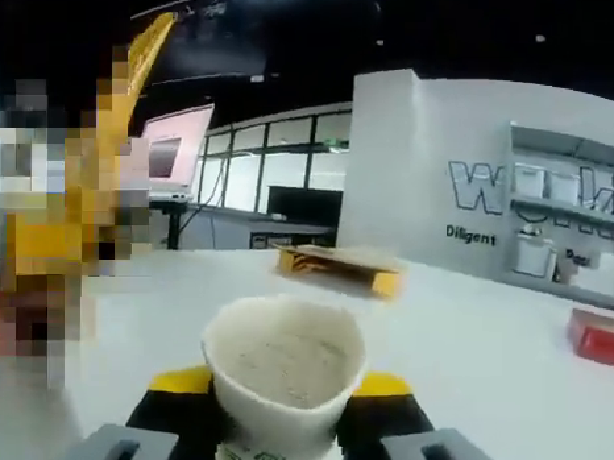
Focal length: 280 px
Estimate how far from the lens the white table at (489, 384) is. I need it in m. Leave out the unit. 0.20
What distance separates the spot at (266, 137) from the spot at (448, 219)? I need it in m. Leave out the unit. 3.39
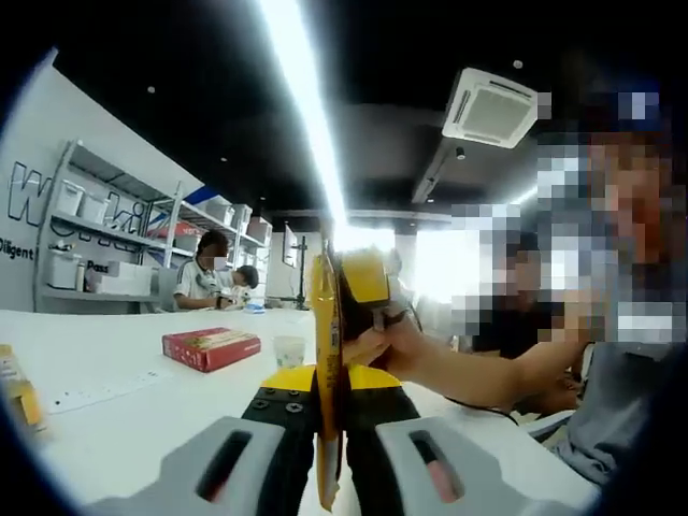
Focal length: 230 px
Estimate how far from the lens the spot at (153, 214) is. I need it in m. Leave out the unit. 2.10
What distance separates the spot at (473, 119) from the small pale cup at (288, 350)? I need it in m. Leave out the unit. 2.34
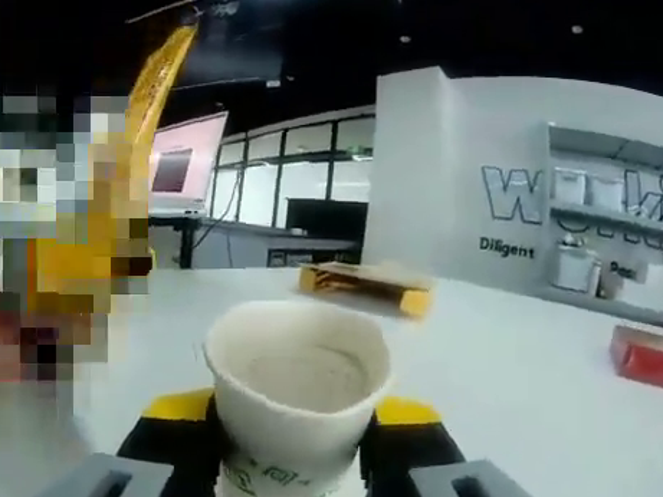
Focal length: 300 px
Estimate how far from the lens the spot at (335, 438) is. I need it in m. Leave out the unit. 0.07
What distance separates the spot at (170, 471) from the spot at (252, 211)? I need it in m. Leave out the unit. 5.22
